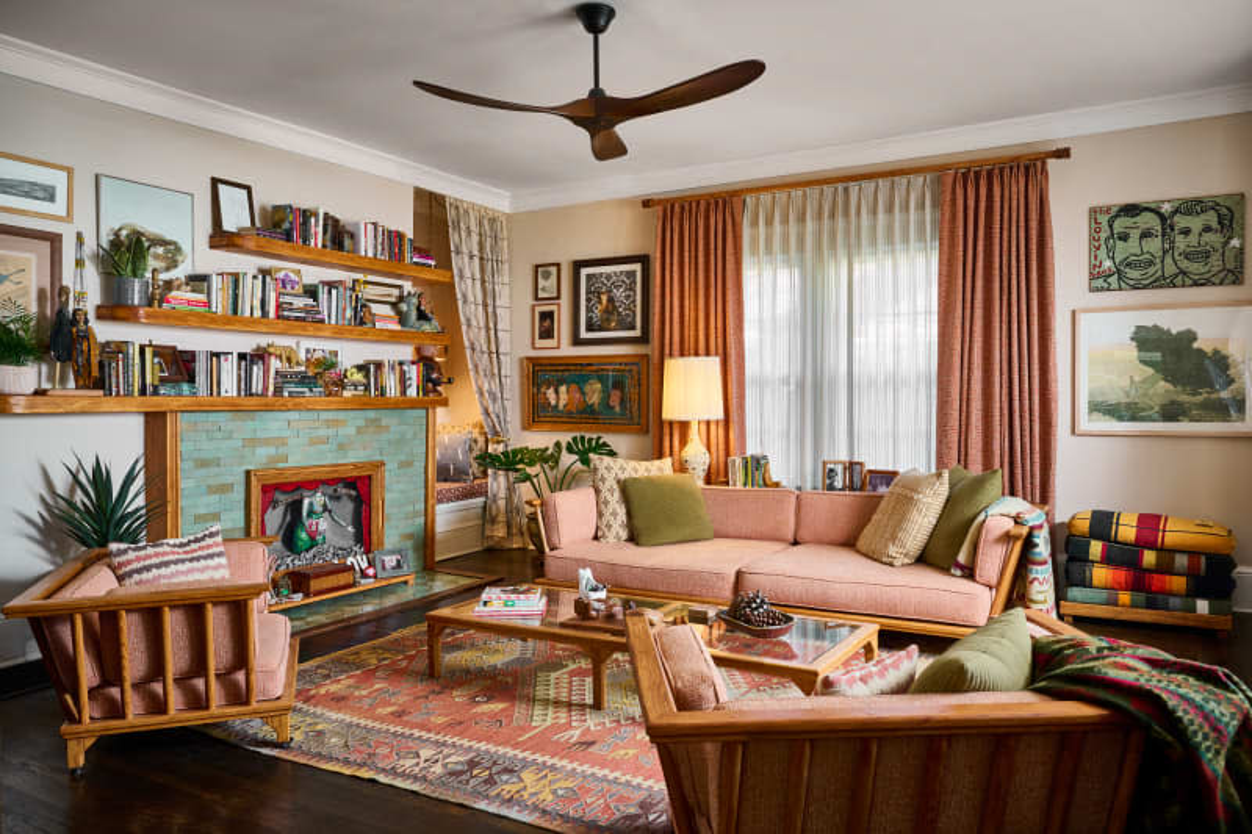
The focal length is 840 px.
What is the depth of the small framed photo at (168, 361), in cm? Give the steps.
Edges: (164, 344), (175, 382)
Physical size: about 20.4 cm
Size in the image = sqrt((175 - 164)^2 + (382 - 344)^2) = 40 px
Depth = focal length * physical size / size in the image = 840 * 20.4 / 40 = 428.4 cm
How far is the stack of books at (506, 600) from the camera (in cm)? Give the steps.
Edges: (478, 600), (546, 601)
Physical size: about 30.2 cm
Size in the image = sqrt((546 - 478)^2 + (601 - 600)^2) = 68 px
Depth = focal length * physical size / size in the image = 840 * 30.2 / 68 = 373.1 cm
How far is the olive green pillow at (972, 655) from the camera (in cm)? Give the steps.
Edges: (916, 673), (1031, 673)
Physical size: about 21.8 cm
Size in the image = 1031 - 916 = 115 px
Depth = focal length * physical size / size in the image = 840 * 21.8 / 115 = 159.2 cm
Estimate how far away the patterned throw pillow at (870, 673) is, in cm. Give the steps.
Edges: (820, 692), (918, 665)
Physical size: about 20.5 cm
Size in the image = sqrt((918 - 820)^2 + (692 - 665)^2) = 102 px
Depth = focal length * physical size / size in the image = 840 * 20.5 / 102 = 168.8 cm
